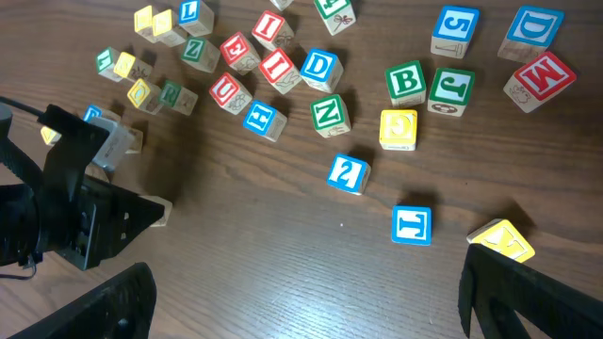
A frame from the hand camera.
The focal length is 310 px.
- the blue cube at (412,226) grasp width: 3.1 cm
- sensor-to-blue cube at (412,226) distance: 24.8 cm
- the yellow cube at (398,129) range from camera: 26.4 cm
